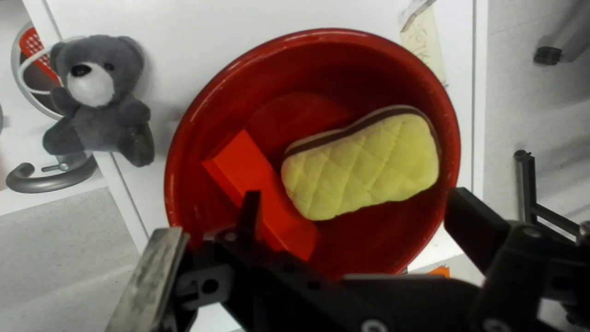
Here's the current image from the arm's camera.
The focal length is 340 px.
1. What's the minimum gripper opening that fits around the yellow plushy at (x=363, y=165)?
Around 45 millimetres, I'd say.
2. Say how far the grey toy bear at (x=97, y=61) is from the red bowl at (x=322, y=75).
Looks like 114 millimetres.
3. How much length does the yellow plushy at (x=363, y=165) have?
That's around 84 millimetres.
